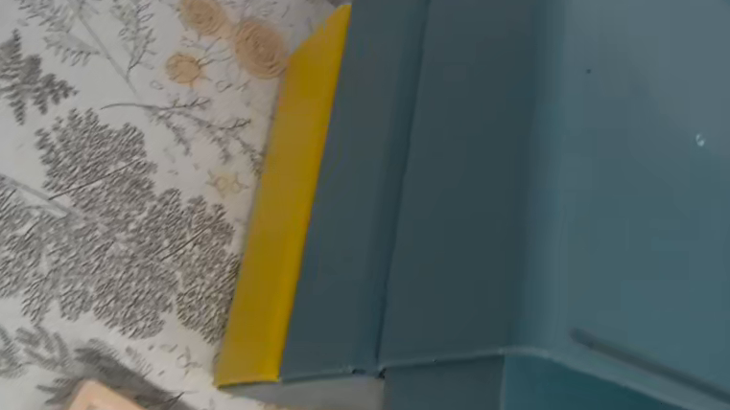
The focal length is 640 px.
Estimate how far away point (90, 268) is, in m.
0.330
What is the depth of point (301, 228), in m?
0.319
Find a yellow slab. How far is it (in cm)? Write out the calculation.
Position in the image: (310, 81)
Opposite edges: (244, 383), (316, 31)
Size in the image = √((316 − 244)² + (383 − 31)²) = 359 px
True size ≈ 19.4 cm
Depth = focal length × true size ÷ size in the image = 640 × 19.4 ÷ 359 = 34.6 cm
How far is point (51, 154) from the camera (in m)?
0.331
